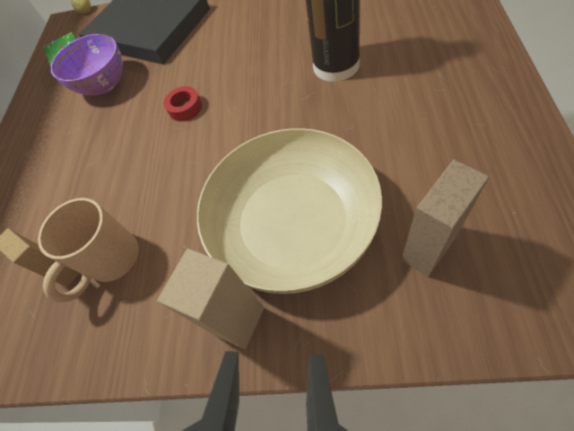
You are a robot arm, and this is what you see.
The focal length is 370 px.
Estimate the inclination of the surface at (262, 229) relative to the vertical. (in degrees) 90
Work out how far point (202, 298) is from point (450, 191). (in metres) 0.208
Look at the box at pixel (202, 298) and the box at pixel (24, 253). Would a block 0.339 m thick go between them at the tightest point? No
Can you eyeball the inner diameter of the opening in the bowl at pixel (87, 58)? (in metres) 0.102
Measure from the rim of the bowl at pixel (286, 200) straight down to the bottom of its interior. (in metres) 0.042
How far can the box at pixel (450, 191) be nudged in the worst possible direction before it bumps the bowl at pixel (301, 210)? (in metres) 0.030
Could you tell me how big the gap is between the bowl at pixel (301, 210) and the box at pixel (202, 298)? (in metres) 0.006
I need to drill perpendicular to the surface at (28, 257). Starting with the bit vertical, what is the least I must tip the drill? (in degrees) 90
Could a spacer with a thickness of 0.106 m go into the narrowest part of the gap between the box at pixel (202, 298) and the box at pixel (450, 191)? Yes
